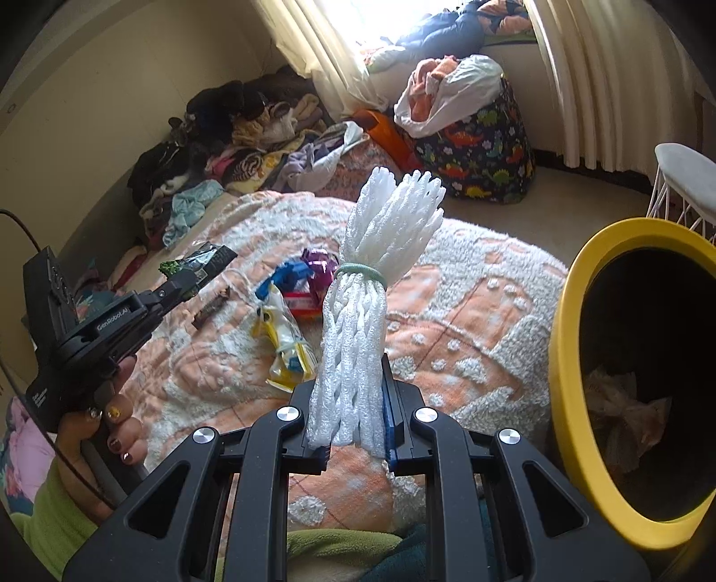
<question>Estimate the real-world distance between the point at (211,260) and the point at (233,445).
(A) 0.12 m
(B) 0.20 m</question>
<answer>B</answer>
<question>depth of the point at (206,131)
(A) 2.13 m
(B) 1.25 m</question>
<answer>B</answer>
<question>Is it more than 0.7 m from the camera to the point at (192,398)?
(A) Yes
(B) No</question>
<answer>B</answer>
<question>What depth does the camera see the point at (468,131) at?
(A) 1.48 m
(B) 0.23 m
(C) 0.42 m
(D) 0.79 m</question>
<answer>D</answer>
<question>The point at (468,131) is how far from the point at (285,270)?
(A) 4.59 m
(B) 0.88 m
(C) 2.65 m
(D) 1.53 m</question>
<answer>B</answer>
<question>How much farther off is the point at (211,260) than the point at (233,445)?
(A) 0.25 m
(B) 0.16 m</question>
<answer>B</answer>
<question>I want to know how far the point at (388,395) is from the camera.
(A) 0.05 m
(B) 0.08 m
(C) 0.04 m
(D) 0.02 m</question>
<answer>B</answer>
<question>Less than 0.56 m between the lens and the point at (285,270)?
(A) Yes
(B) No</question>
<answer>A</answer>
